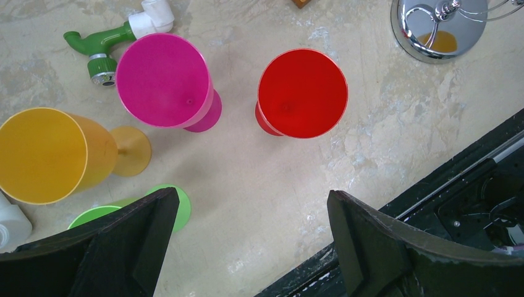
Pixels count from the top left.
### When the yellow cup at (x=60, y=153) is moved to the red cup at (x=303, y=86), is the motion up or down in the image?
up

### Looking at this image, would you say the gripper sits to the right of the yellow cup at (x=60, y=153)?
yes

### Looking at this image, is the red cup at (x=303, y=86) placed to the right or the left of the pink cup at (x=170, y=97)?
right

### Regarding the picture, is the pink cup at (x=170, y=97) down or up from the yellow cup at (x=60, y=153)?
up

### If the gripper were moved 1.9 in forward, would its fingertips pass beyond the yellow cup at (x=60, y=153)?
no

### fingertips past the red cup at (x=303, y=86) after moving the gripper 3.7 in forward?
no

